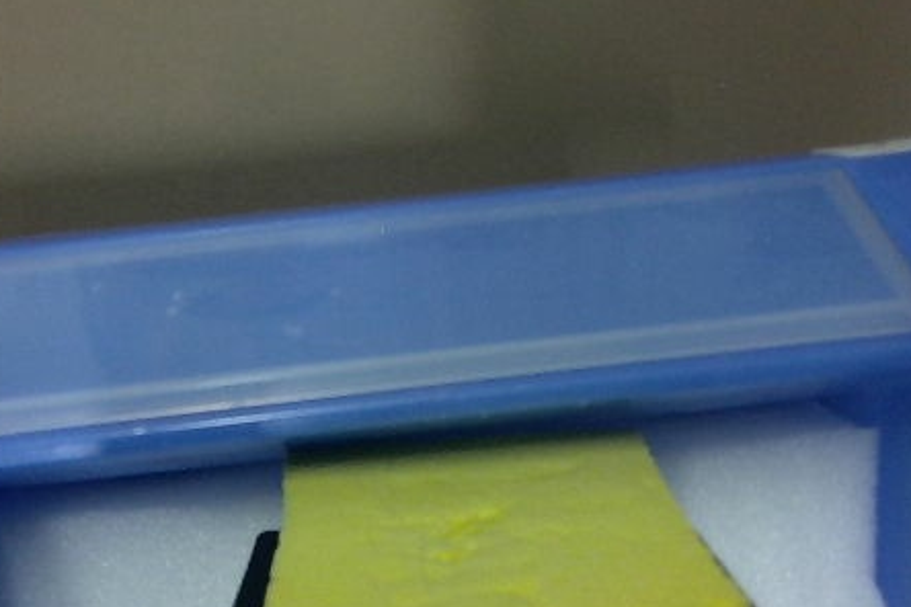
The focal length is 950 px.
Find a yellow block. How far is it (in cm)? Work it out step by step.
Location: (530, 585)
Endpoints: (271, 582), (729, 582)
Size in the image = 729 − 271 = 458 px
True size ≈ 5.9 cm
Depth = focal length × true size / size in the image = 950 × 5.9 / 458 = 12.2 cm
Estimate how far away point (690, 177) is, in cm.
16.3
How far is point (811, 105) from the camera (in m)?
0.211
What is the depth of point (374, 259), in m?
0.155
